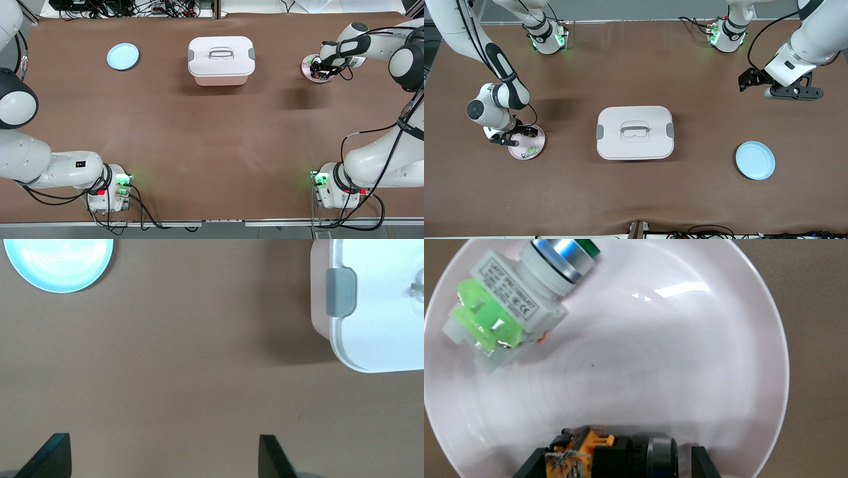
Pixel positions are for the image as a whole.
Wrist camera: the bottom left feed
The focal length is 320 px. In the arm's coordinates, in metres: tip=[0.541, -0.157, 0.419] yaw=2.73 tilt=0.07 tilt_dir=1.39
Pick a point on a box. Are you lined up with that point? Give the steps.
Box: at (379, 287)
Going straight down, the gripper lands at: (174, 328)
Gap right in the image: about 0.277 m
Gap up in the image: about 0.073 m
Image right, in the arm's axes = (cos(yaw), sin(yaw)) = (cos(2.73), sin(2.73)) = (-0.916, 0.400)
Image up, in the arm's axes = (-sin(yaw), cos(yaw)) = (-0.400, -0.916)
Move = gap right * image right + gap up * image up = 0.277 * (-0.916, 0.400) + 0.073 * (-0.400, -0.916) = (-0.283, 0.044) m
Goal = tip + move = (0.541, -0.157) + (-0.283, 0.044) = (0.258, -0.113) m
Length of the move = sqrt((-0.283)^2 + 0.044^2) = 0.286 m
Lined up (within 0.02 m)? 0.286 >= 0.02, so no
